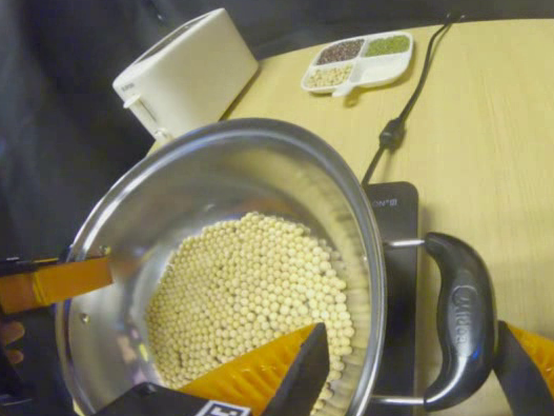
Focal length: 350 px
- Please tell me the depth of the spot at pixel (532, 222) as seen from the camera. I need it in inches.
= 7.9
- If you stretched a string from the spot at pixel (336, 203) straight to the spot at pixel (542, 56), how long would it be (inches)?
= 15.4
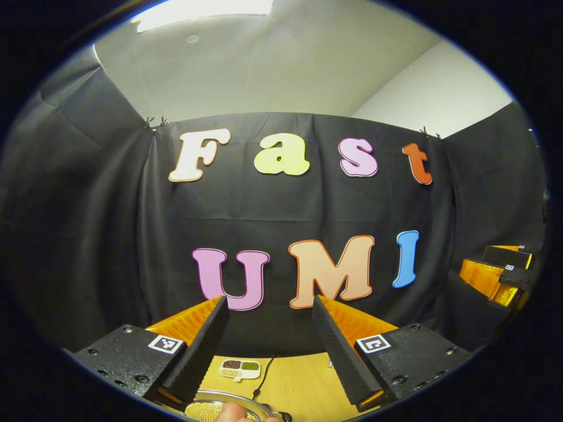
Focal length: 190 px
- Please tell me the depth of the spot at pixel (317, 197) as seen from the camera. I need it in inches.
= 26.8
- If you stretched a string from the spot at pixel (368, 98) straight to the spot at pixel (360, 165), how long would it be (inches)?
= 50.3
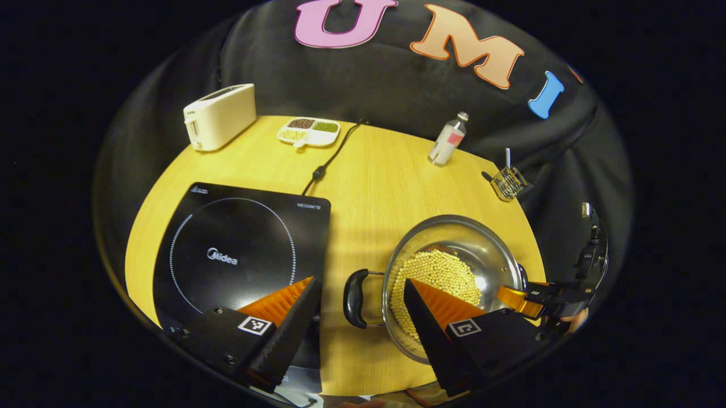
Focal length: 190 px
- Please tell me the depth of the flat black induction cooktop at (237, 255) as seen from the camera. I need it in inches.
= 6.3
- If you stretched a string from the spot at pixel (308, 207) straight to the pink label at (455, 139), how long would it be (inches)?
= 15.4
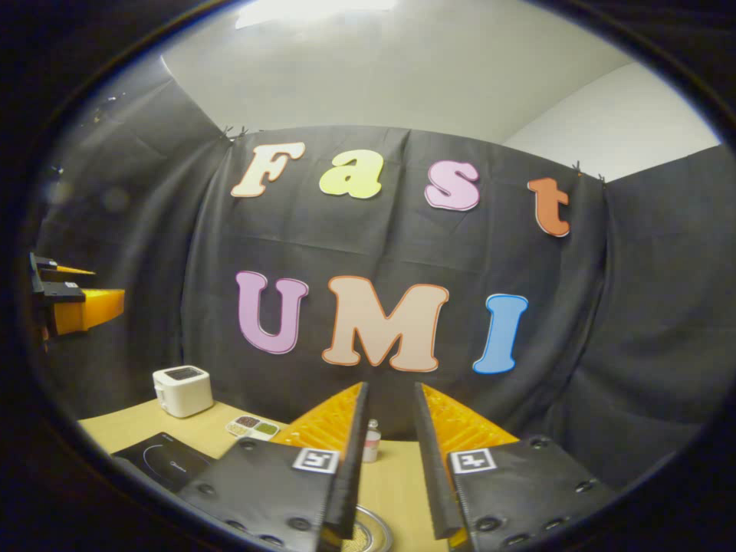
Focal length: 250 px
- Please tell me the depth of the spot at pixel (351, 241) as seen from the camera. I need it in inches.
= 29.8
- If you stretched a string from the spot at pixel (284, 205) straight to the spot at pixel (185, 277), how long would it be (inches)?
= 19.4
